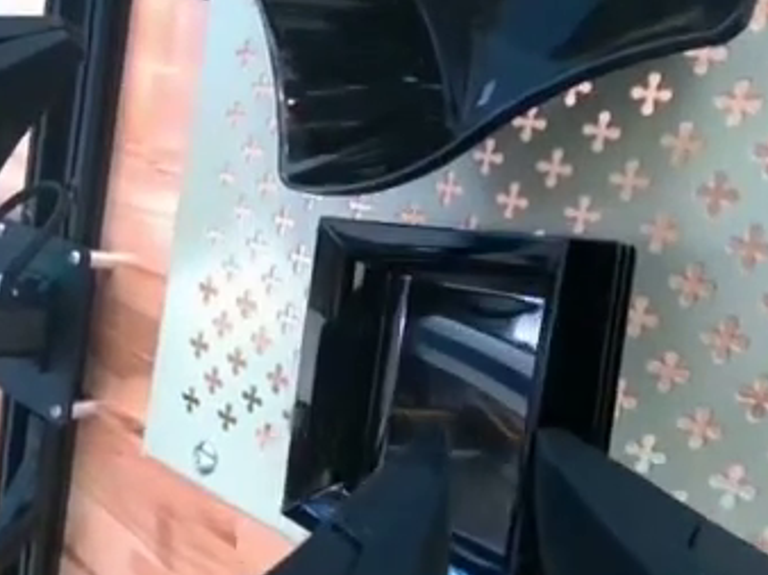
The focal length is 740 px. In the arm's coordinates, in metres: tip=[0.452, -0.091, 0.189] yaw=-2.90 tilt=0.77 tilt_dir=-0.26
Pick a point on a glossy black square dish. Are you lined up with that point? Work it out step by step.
Glossy black square dish: pixel (464, 319)
Going straight down, the gripper lands at: (623, 423)
Gap right in the picture ≈ -0.019 m
Gap up in the picture ≈ 0.019 m
Picture right, in the arm's axes = (cos(yaw), sin(yaw)) = (cos(-2.90), sin(-2.90)) = (-0.971, -0.239)
Picture up, in the arm's axes = (-sin(yaw), cos(yaw)) = (0.239, -0.971)
Move = gap right · picture right + gap up · picture up = -0.019 · (-0.971, -0.239) + 0.019 · (0.239, -0.971) = (0.023, -0.014) m
Goal = tip + move = (0.452, -0.091) + (0.023, -0.014) = (0.475, -0.105) m
Distance to move = √(0.023² + (-0.014)²) = 0.027 m
Lined up (within 0.02 m)? 0.027 ≥ 0.02, so no
